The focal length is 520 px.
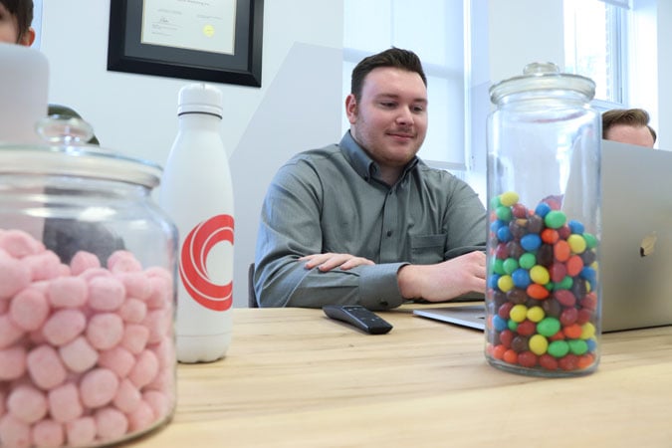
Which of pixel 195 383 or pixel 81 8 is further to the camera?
pixel 81 8

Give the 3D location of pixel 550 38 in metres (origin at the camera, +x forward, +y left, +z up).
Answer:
(2.71, -1.12, 0.97)

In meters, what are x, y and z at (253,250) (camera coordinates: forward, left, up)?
(1.98, 0.32, -0.10)

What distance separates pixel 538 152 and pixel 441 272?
1.73ft

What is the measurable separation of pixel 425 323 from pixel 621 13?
3.40 metres

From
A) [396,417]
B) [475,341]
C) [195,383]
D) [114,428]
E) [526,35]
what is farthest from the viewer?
[526,35]

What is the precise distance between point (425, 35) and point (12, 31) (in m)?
1.91

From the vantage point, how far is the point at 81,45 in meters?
1.73

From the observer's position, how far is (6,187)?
0.31 m

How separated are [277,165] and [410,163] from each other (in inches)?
24.3

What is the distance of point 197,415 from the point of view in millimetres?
354

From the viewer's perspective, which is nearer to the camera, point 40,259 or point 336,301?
point 40,259

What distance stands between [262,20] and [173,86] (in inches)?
17.0

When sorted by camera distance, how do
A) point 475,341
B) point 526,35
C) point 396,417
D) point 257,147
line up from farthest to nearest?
point 526,35
point 257,147
point 475,341
point 396,417

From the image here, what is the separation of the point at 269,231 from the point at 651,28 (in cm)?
320

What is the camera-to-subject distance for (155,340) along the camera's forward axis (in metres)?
0.32

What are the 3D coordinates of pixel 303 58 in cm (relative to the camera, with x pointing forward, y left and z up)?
(208, 13, 67)

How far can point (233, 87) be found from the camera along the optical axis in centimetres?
196

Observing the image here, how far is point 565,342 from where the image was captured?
0.48 metres

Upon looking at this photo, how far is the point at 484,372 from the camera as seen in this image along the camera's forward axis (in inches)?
19.1

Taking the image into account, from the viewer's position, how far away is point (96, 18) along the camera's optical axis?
5.73 ft

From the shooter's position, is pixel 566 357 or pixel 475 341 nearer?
pixel 566 357

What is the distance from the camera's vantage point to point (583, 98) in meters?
0.53
